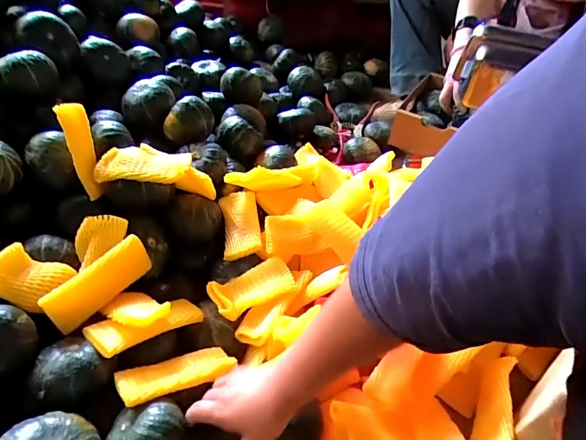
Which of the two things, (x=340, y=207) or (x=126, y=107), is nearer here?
(x=340, y=207)

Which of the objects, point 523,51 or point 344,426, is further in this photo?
point 523,51

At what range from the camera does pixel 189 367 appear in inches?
20.22

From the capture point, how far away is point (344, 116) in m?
1.105

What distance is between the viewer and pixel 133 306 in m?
0.519

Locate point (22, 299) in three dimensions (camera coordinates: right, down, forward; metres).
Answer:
(-0.336, 0.099, 0.503)

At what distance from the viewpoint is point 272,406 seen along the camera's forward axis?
0.412 metres

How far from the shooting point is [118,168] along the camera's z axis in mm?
613

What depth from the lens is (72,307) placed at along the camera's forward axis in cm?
51.5

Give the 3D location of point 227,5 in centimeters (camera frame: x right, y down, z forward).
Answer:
(-22.0, -72.3, 136.6)

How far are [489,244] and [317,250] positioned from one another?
498 mm

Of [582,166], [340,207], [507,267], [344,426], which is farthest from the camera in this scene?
[340,207]

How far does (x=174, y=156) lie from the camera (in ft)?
2.135

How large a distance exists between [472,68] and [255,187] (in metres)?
0.395

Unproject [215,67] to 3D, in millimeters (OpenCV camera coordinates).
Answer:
(-200, -393, 1042)

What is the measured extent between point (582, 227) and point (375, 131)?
0.961 m

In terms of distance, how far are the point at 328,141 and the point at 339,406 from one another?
27.07 inches

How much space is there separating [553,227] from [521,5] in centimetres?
102.4

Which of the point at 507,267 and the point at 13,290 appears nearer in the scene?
the point at 507,267

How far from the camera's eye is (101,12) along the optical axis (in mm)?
1044

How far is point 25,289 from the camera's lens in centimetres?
50.3

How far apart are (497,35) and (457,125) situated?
0.314 metres

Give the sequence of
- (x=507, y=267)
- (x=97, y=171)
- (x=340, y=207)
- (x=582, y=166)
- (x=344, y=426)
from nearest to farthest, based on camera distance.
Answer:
(x=582, y=166), (x=507, y=267), (x=344, y=426), (x=97, y=171), (x=340, y=207)
